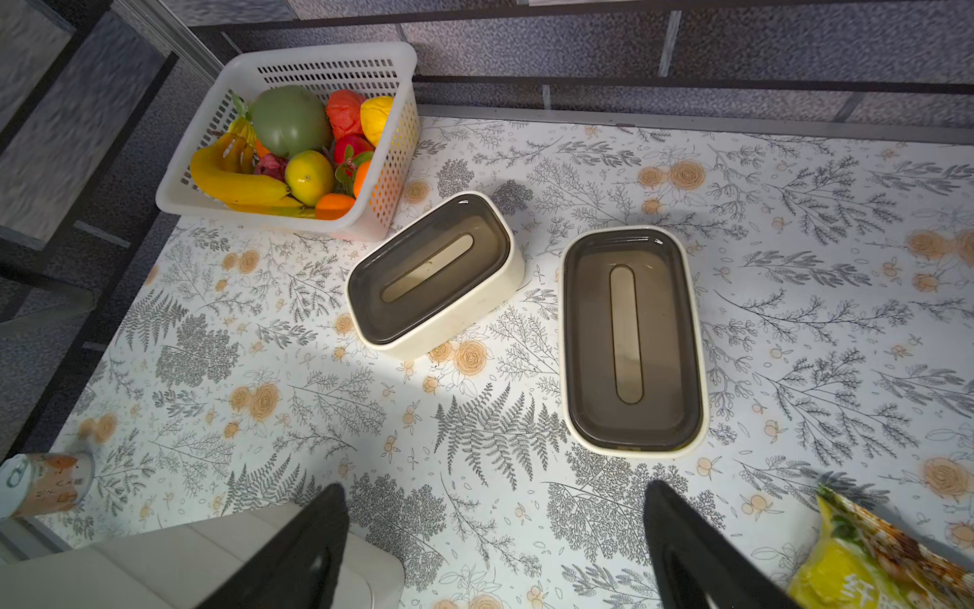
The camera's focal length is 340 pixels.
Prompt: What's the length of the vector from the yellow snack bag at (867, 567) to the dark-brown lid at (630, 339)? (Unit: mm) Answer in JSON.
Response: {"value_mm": 215}

